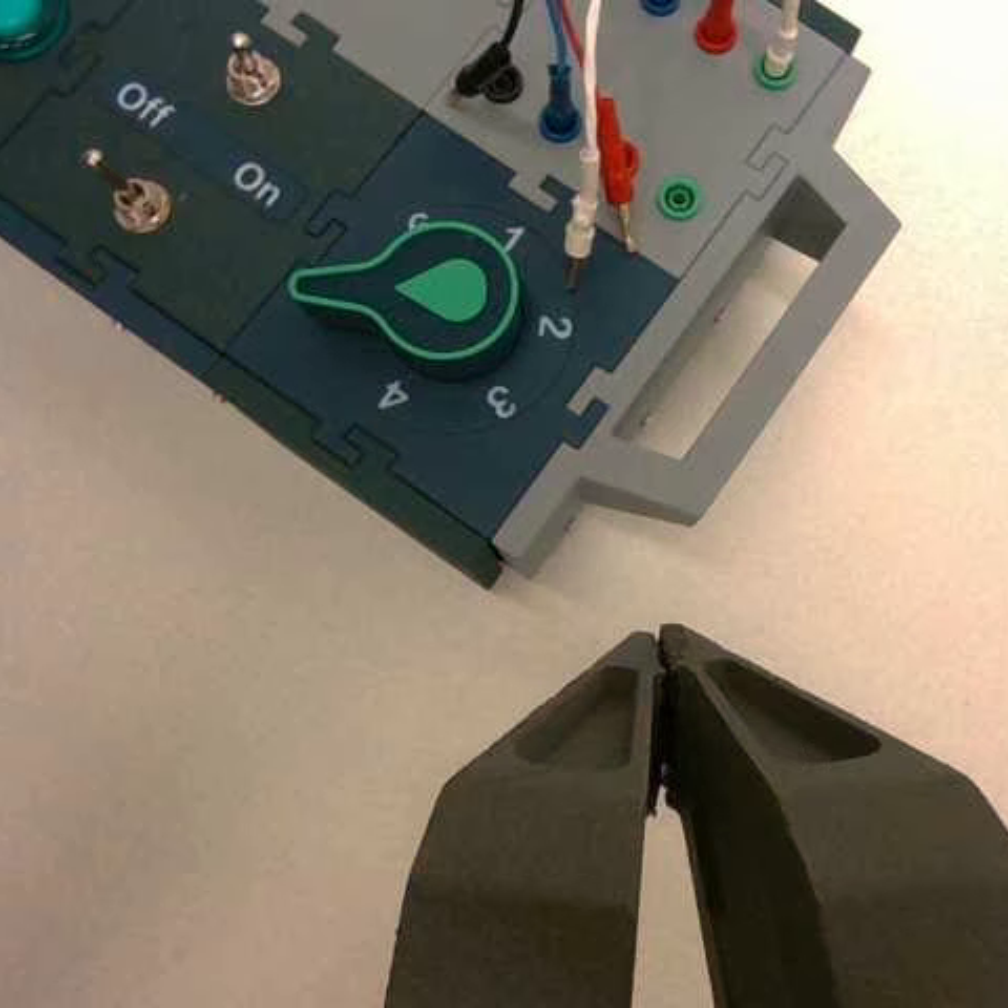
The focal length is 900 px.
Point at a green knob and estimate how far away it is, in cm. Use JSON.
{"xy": [429, 297], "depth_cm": 25.1}
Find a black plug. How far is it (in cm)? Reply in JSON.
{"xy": [494, 80], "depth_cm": 28.3}
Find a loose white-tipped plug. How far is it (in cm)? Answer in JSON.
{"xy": [582, 232], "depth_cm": 25.4}
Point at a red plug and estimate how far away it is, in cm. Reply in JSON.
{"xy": [614, 148], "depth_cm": 27.1}
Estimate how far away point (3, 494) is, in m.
0.348
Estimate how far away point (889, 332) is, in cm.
36.9
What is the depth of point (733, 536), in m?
0.353
